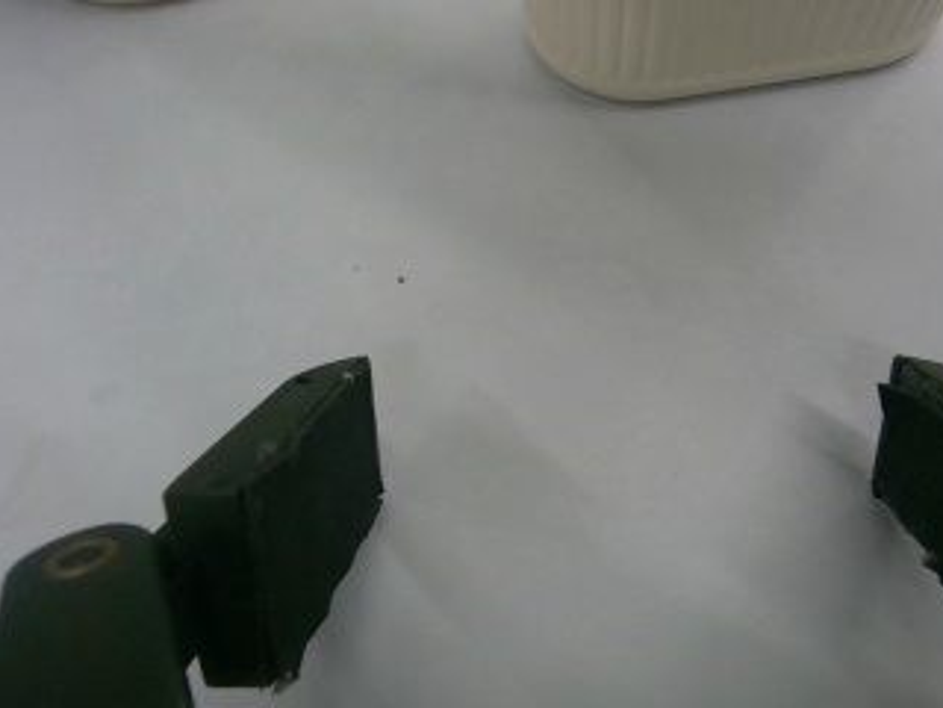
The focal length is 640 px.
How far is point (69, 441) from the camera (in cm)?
11.1
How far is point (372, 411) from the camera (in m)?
0.090
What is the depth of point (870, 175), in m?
0.133
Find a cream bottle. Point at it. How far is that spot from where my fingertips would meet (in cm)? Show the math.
Where the fingertips would meet: at (621, 390), depth ≈ 11.2 cm
Cream bottle: at (729, 42), depth ≈ 13.1 cm
Ahead = object depth - fingertip depth = 13.1 - 11.2 = 1.9 cm
Right of the fingertips ≈ 2.4 cm
Down from the fingertips ≈ -7.0 cm
Straight-line distance = √(ahead² + right² + down²) = √(1.9² + 2.4² + (-7.0)²) = 7.6 cm
